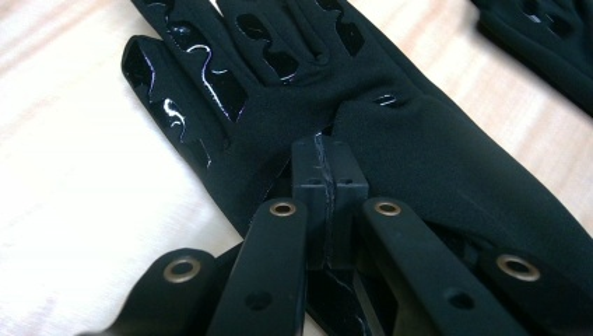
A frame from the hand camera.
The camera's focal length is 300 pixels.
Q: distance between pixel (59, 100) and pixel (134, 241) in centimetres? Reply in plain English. About 6.0 centimetres.
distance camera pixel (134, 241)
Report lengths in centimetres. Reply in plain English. Around 9.9 centimetres.
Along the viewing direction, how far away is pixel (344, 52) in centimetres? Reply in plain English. Roughly 12.7 centimetres from the viewpoint.
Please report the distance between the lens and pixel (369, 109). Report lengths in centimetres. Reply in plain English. It's about 11.8 centimetres away.
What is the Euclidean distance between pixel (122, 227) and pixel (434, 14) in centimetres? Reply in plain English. Looks like 17.7 centimetres.
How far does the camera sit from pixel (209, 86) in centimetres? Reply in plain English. 10.5 centimetres or so.
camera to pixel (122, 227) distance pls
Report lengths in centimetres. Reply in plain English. Close to 10.0 centimetres.
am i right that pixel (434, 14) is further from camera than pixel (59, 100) Yes.
